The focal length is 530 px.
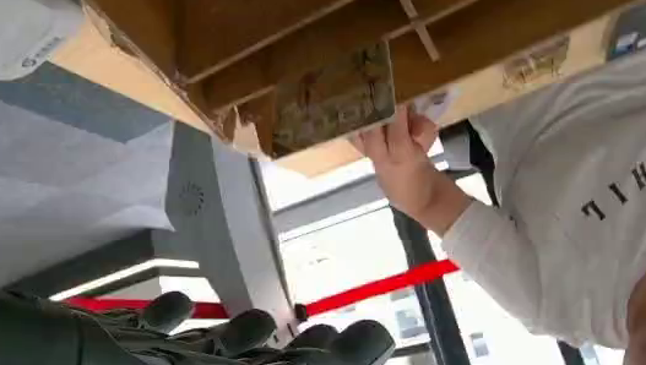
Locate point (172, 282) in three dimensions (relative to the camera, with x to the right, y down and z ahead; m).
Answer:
(-0.945, 0.627, 3.206)

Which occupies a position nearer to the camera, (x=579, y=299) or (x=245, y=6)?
(x=245, y=6)

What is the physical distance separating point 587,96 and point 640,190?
17.1 centimetres

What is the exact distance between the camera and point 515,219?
954 mm

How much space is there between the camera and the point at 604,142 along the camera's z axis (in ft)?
2.891

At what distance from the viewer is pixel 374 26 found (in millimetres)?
239

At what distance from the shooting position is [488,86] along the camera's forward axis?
66.7cm

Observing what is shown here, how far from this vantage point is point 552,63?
0.652 meters

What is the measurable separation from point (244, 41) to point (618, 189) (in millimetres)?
783

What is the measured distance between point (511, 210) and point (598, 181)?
0.474 feet

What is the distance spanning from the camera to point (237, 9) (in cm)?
24.0

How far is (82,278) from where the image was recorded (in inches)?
125.78

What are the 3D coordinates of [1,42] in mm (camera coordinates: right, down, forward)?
(-197, -87, 304)

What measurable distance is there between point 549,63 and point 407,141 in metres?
0.191

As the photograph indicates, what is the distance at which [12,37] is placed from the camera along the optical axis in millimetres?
304

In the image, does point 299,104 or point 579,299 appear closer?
point 299,104

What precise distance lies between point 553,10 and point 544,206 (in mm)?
720

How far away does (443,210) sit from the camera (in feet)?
2.952

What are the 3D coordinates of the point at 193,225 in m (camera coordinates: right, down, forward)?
(-0.357, 0.120, 1.418)

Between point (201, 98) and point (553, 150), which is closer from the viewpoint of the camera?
point (201, 98)

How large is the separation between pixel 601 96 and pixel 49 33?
2.784 ft
